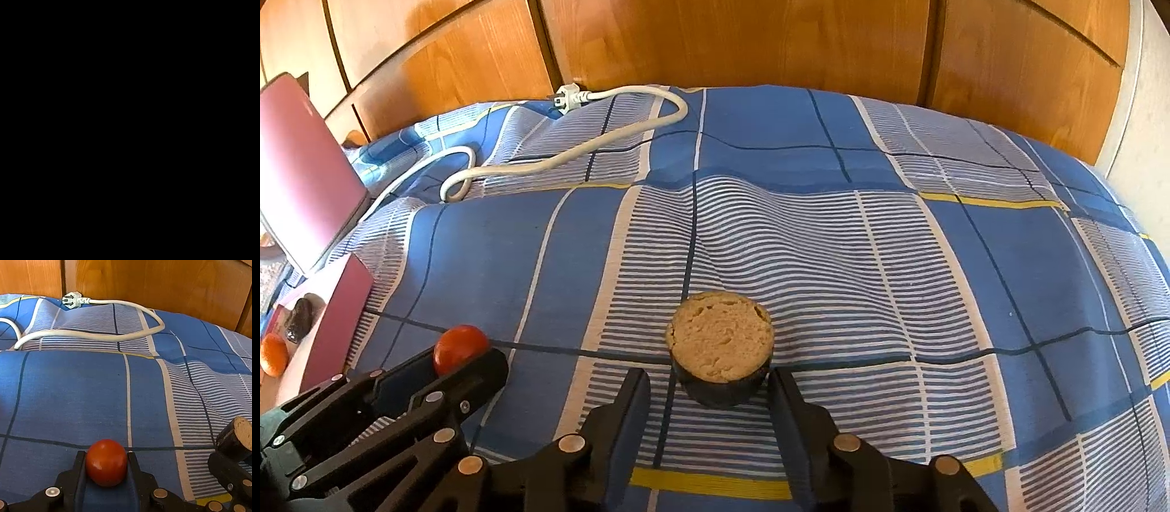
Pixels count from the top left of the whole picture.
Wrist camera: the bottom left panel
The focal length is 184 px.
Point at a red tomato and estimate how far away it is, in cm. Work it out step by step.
Position in the image: (107, 462)
Endpoints: (85, 462), (127, 464)
Size in the image = sqrt((127 - 85)^2 + (464 - 462)^2) = 42 px
Real size ≈ 2.5 cm
Depth = focal length * real size / size in the image = 184 * 2.5 / 42 = 11.0 cm
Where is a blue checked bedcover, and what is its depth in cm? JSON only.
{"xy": [62, 392], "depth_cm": 15.2}
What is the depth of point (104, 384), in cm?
16.0
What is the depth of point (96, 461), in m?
0.105
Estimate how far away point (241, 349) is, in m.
0.249
